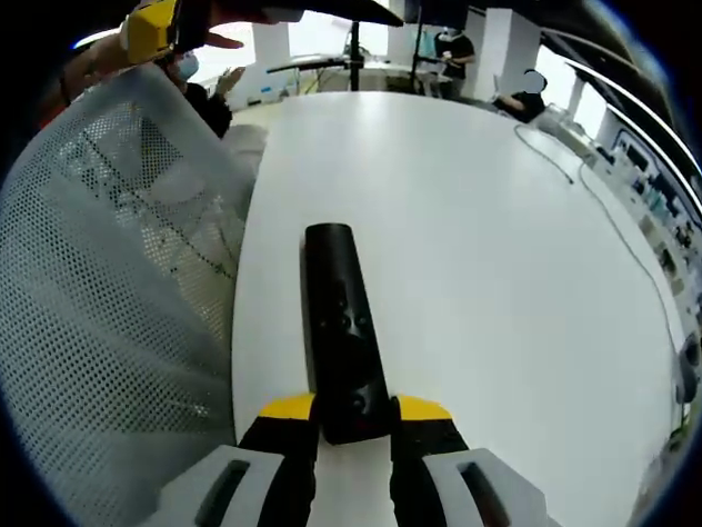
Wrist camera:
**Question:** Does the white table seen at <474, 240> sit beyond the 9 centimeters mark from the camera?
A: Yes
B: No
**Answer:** A

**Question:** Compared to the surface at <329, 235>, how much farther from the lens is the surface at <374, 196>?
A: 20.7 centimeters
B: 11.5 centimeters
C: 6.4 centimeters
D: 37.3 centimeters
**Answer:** C

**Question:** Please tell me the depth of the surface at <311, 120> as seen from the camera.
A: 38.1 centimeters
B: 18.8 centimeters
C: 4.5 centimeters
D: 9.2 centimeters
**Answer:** A

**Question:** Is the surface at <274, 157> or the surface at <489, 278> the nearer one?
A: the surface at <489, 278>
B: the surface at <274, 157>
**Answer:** A

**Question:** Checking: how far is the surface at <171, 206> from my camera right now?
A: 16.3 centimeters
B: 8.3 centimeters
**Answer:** A

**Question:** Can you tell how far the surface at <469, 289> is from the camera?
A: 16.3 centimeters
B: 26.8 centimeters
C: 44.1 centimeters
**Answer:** A

